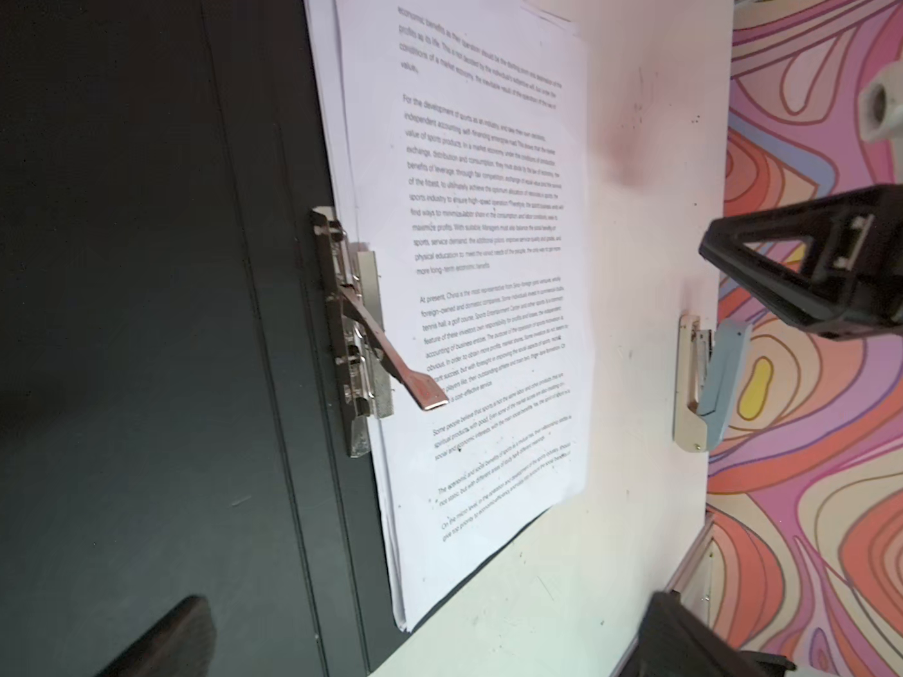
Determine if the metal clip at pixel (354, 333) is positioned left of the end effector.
yes
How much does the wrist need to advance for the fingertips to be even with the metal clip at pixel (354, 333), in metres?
0.111
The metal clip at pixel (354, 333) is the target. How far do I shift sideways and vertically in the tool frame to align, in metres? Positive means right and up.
[-0.026, 0.022]
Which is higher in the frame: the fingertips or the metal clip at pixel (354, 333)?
the metal clip at pixel (354, 333)
